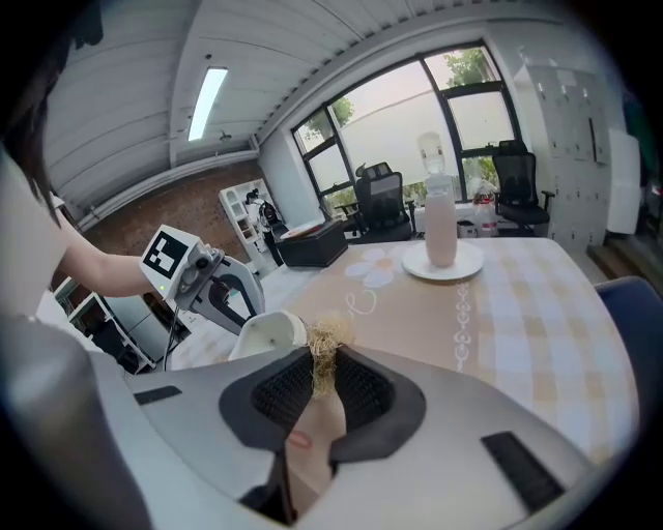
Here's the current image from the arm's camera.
Between the point at (x=256, y=301) and the point at (x=407, y=136), which is nearer the lens? Reply in plain English.
The point at (x=256, y=301) is the nearer one.
Between the point at (x=324, y=411) and the point at (x=341, y=266), which is nearer the lens? Reply in plain English.
The point at (x=324, y=411) is the nearer one.
Between the point at (x=464, y=186) and the point at (x=235, y=248), which is nearer the lens? Reply in plain English.
The point at (x=464, y=186) is the nearer one.
is the point at (x=242, y=226) further away than 1.3 m from cam
Answer yes or no.
yes
Distance from the point at (x=256, y=301) to the point at (x=407, y=136)? Reply in plain English.
Looks like 2.67 m.
